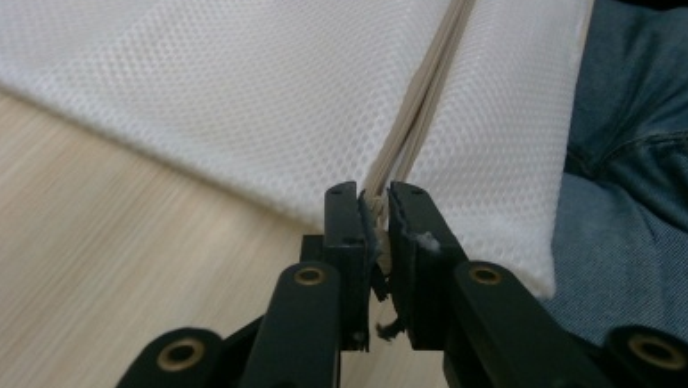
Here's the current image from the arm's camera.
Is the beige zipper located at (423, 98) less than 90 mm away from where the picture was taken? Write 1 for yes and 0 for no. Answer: 0
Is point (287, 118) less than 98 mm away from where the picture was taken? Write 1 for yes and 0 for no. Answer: 0
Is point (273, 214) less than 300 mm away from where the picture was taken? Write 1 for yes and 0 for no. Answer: 1
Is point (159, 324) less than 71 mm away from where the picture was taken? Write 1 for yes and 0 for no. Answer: 0
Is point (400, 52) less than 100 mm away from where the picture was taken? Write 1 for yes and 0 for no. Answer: 0
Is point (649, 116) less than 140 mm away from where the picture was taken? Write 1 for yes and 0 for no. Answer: 0
